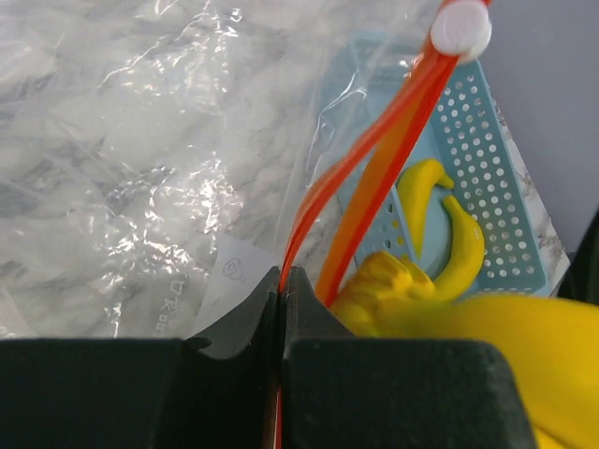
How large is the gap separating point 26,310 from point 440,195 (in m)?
0.434

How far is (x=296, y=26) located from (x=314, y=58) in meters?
0.039

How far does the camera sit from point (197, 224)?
29.9cm

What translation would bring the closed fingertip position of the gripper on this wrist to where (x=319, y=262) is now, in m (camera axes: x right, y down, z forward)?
(0.023, 0.013, 0.205)

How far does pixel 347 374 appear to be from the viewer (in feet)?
0.102

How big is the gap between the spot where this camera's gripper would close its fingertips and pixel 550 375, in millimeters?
92

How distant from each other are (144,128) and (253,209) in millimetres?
110

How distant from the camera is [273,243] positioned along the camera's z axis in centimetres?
33.2

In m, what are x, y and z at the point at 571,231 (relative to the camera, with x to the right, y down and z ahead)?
(0.480, 0.004, 0.649)

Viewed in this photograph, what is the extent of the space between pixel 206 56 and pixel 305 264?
8.37 inches

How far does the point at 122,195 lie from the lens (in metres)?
0.272

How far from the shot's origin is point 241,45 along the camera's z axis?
1.175 ft

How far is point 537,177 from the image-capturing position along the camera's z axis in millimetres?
644

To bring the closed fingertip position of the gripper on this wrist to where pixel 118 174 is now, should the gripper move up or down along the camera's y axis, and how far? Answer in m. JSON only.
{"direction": "up", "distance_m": 0.060}

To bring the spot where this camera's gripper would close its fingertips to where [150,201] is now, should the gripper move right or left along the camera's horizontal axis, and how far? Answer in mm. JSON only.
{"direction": "left", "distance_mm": 111}

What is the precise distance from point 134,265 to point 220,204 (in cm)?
8.4

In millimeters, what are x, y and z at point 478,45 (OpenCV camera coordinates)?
(50, -53, 104)

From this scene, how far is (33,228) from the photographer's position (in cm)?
23.9

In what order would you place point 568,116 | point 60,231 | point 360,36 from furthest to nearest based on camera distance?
point 568,116
point 360,36
point 60,231

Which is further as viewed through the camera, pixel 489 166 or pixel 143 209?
pixel 489 166

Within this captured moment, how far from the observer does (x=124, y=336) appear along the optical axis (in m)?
0.254

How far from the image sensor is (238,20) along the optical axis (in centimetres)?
36.3

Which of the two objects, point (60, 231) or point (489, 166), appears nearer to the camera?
point (60, 231)

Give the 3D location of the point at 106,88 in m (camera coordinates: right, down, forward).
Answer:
(-0.153, -0.110, 0.282)

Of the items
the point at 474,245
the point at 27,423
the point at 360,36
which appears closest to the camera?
the point at 27,423

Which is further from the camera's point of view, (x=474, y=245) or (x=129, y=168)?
(x=474, y=245)

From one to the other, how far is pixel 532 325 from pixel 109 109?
30.2cm
